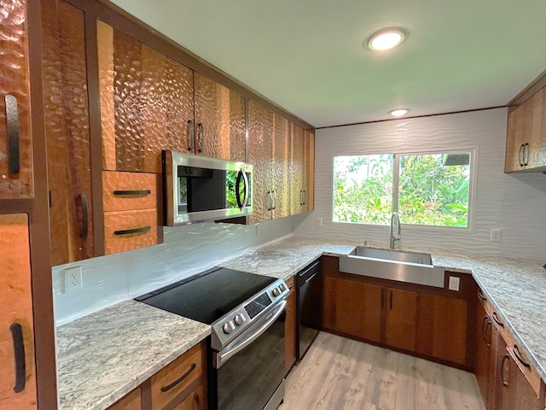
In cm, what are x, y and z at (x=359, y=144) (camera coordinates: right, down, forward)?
(103, -72, 307)

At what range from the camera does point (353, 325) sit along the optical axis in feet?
8.49

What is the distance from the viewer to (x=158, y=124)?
1282 mm

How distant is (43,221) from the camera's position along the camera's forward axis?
0.64 meters

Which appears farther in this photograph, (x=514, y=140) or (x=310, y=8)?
(x=514, y=140)

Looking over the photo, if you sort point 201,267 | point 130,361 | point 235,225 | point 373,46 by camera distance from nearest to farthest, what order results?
point 130,361 → point 373,46 → point 201,267 → point 235,225

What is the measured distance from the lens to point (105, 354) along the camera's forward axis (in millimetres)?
1035

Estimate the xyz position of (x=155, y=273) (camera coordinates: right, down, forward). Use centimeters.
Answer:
(-79, 46, 172)

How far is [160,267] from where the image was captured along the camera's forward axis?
1.75 m

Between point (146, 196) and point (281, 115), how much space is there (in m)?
1.65

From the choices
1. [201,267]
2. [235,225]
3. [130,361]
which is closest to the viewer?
[130,361]

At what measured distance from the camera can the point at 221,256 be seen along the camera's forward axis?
2.30 meters

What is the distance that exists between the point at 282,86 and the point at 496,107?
207 centimetres

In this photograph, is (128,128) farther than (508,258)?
No

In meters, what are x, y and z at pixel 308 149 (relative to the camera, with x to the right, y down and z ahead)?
(0.44, -0.68, 3.20)

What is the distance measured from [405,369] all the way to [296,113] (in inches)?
101

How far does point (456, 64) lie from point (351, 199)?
182 cm

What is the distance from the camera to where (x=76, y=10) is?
0.97 m

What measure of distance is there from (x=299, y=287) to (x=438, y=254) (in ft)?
5.02

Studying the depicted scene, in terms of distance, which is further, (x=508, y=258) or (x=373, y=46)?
(x=508, y=258)

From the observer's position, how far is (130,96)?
1159mm

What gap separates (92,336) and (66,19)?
130cm

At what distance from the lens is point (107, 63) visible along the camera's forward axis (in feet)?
3.50
